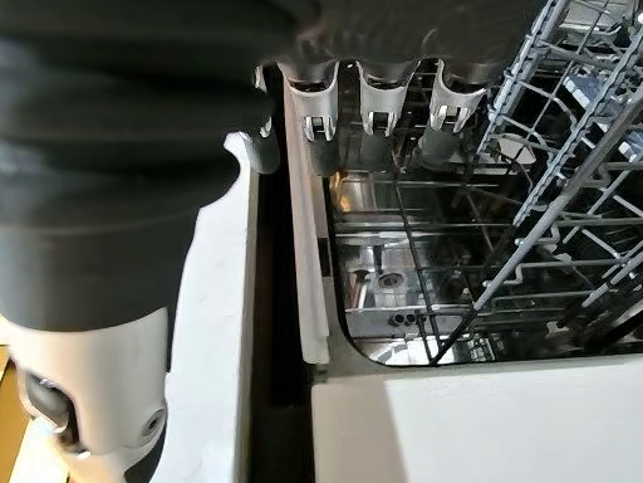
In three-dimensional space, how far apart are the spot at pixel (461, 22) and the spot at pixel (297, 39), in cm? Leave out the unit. 2.6
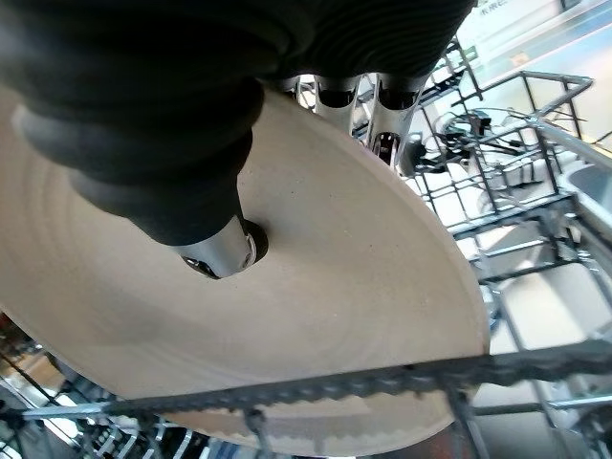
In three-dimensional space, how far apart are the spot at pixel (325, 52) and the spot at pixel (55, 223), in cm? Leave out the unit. 13.1
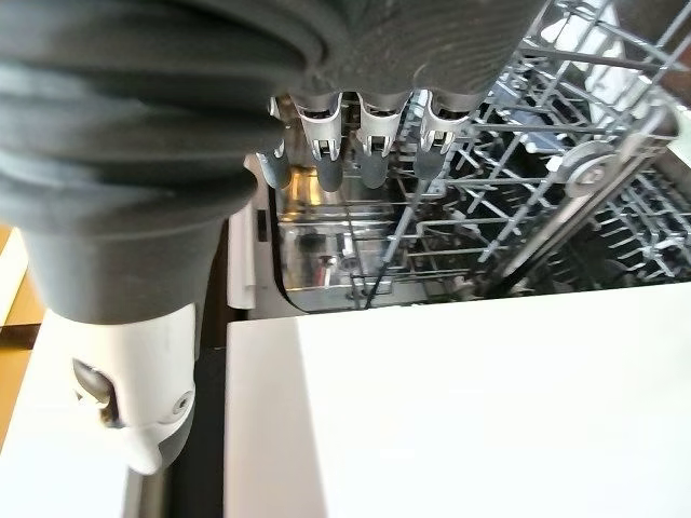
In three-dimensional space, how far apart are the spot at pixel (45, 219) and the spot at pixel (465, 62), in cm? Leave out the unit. 7.5
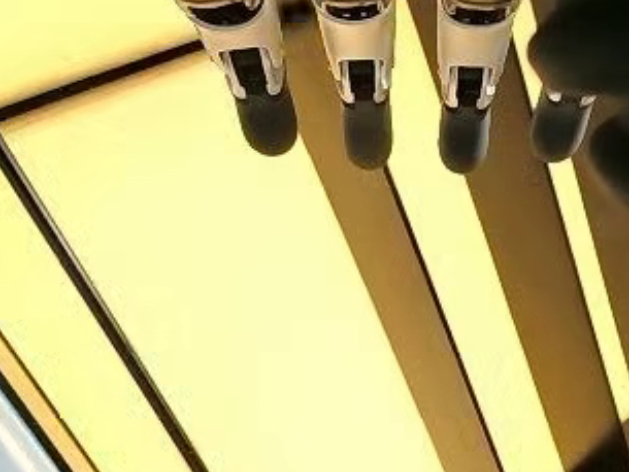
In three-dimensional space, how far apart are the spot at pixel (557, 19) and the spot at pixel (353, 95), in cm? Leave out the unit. 9.8
